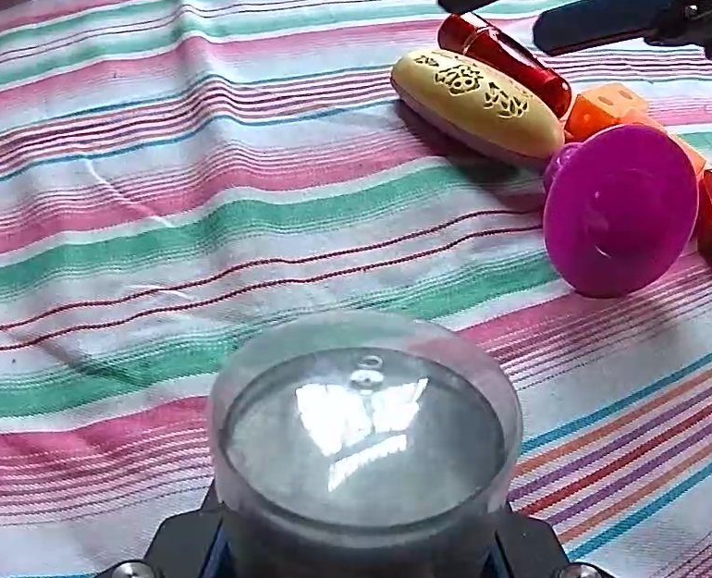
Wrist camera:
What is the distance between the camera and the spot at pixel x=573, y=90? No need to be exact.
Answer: About 25 centimetres.
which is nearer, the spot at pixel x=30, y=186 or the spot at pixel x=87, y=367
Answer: The spot at pixel x=87, y=367.
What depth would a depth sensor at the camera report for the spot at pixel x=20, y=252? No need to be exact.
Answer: About 16 centimetres.
